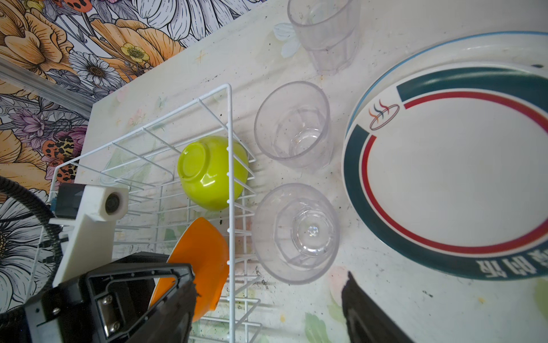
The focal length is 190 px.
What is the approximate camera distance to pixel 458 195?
170 mm

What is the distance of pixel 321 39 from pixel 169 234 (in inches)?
15.13

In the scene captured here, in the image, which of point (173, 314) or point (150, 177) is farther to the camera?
point (150, 177)

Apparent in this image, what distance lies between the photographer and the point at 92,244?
17.3cm

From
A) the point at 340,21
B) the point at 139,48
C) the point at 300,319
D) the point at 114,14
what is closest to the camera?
the point at 340,21

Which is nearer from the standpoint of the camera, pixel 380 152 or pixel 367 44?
pixel 380 152

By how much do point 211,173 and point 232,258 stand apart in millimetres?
124

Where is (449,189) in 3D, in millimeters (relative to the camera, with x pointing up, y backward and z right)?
(-6, -175, 165)

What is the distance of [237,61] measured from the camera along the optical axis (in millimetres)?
391

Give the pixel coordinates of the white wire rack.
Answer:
(230,124)

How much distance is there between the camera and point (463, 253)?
5.99 inches

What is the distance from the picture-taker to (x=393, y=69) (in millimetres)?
213

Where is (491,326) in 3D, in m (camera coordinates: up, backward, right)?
(-0.118, -0.168, 0.196)

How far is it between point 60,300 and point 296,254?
21.5 cm

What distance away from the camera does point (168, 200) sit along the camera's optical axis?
0.393 metres

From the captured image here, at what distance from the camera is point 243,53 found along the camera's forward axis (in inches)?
15.32

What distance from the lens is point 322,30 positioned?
21.7 cm
